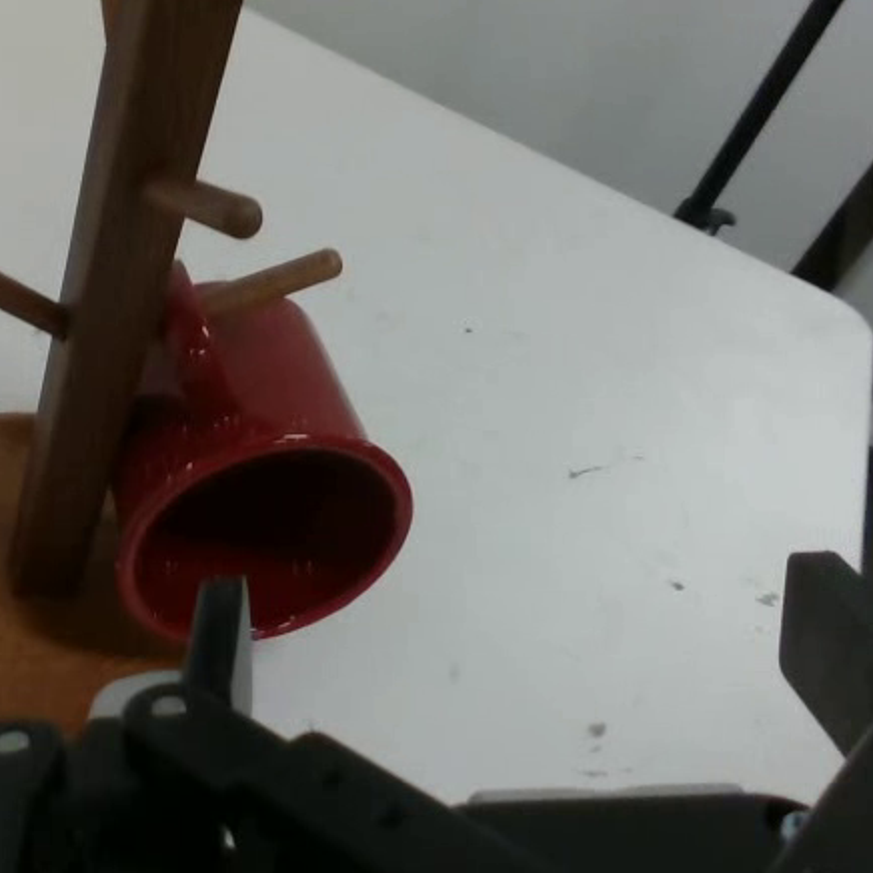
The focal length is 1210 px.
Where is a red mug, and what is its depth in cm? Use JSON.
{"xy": [287, 507], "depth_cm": 44.6}
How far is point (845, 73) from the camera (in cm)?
109.0
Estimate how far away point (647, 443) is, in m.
0.619
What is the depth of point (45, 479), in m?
0.388
